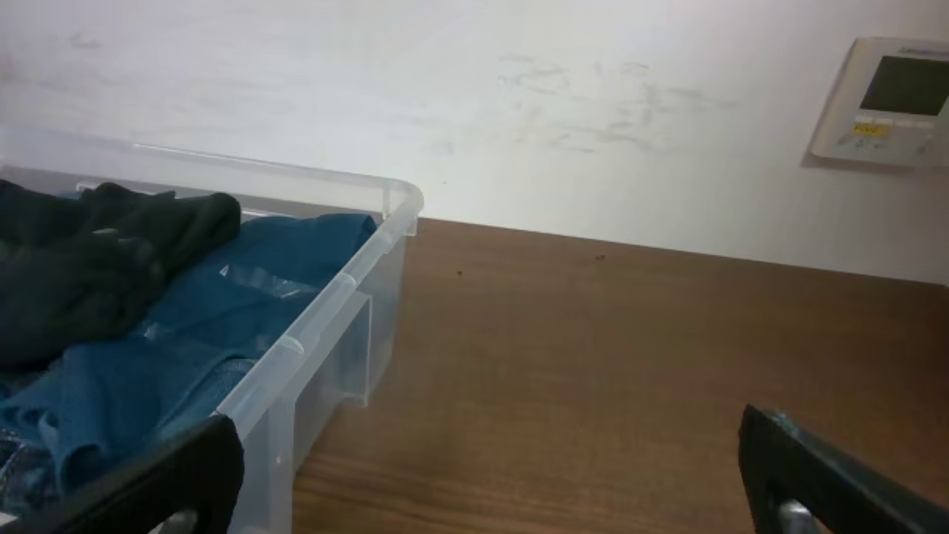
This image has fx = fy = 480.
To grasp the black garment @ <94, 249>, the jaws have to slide left.
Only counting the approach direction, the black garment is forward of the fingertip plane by 155 mm.
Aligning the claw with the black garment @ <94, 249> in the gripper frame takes 196 mm to the left and 24 mm down.
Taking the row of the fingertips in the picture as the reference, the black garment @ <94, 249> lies above it.
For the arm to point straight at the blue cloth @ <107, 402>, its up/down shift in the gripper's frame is 58 mm down.
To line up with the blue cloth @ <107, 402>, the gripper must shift left.
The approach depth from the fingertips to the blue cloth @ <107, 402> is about 78 mm.
